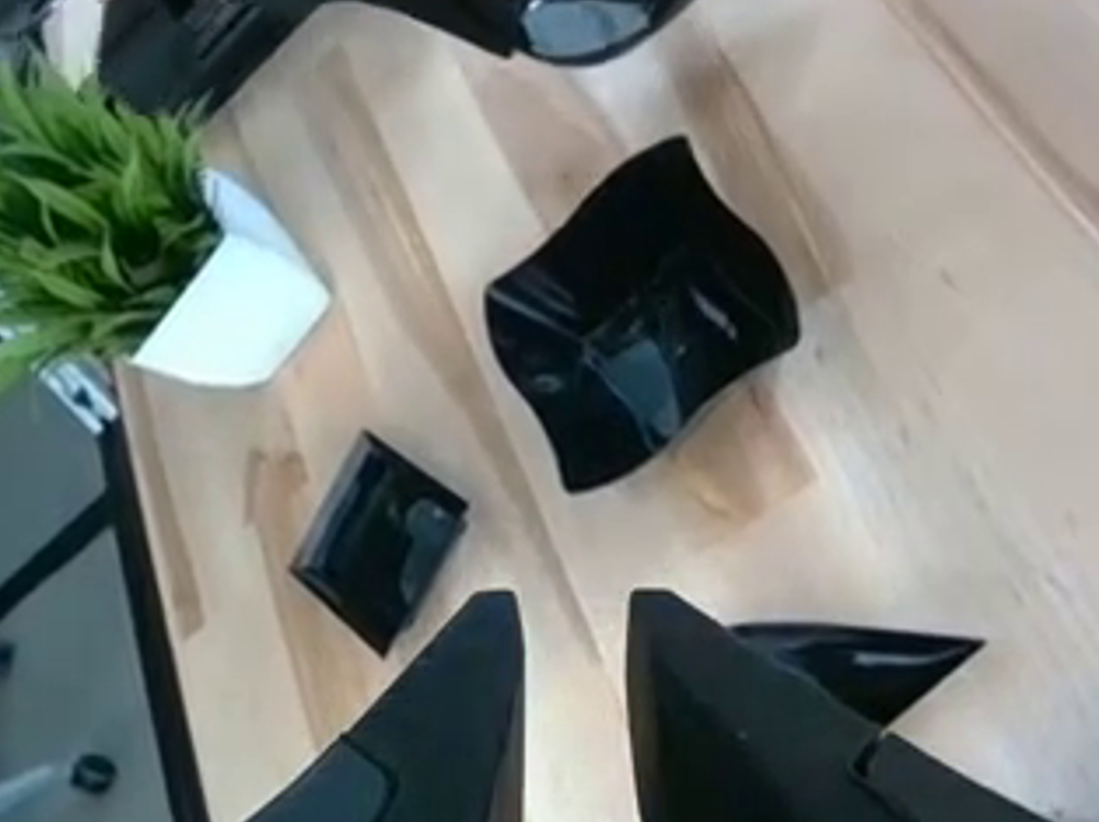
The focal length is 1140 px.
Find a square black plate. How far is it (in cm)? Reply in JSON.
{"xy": [390, 522], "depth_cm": 40.9}
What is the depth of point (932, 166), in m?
0.330
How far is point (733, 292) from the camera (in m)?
0.327
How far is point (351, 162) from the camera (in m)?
0.489
